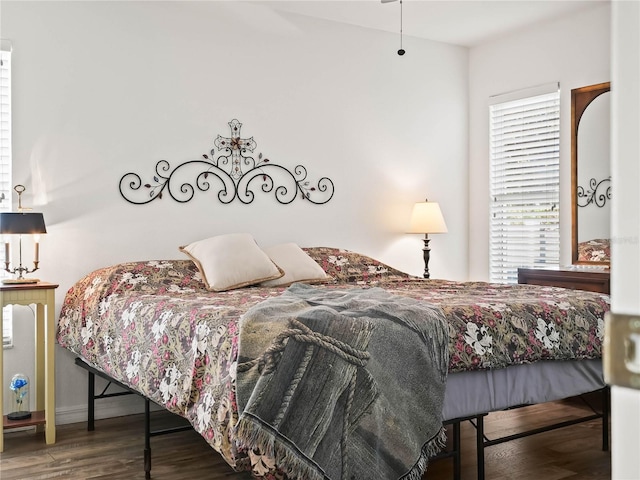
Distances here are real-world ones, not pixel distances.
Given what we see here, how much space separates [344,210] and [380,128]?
28.3 inches

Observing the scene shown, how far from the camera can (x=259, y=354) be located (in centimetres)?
206

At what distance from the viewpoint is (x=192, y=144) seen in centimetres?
430

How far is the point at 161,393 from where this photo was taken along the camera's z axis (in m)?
2.59

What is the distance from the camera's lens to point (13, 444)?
3420 millimetres

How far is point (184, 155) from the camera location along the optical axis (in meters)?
4.28

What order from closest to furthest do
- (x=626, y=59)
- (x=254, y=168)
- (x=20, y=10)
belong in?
(x=626, y=59) → (x=20, y=10) → (x=254, y=168)

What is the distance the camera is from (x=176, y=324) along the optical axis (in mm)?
2631

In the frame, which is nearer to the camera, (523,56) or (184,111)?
(184,111)

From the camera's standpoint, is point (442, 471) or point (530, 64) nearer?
point (442, 471)

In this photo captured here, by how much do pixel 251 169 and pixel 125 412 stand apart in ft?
5.66

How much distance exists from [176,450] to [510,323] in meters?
1.71

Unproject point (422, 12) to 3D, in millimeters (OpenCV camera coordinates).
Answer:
(719, -1596, 4738)

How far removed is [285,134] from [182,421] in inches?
79.6

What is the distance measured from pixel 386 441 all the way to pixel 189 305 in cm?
106

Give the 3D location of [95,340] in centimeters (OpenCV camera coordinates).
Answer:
(-113, 51, 341)

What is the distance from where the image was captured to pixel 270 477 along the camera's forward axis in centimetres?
198

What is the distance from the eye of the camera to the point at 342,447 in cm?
206

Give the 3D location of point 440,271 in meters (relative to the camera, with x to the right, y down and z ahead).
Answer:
(0.98, 0.26, 5.48)

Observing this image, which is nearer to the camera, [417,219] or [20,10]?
[20,10]

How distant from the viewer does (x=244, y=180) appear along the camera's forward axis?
4.50 m

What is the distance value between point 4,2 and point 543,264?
3975 millimetres

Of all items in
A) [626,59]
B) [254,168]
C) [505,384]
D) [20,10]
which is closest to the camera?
[626,59]
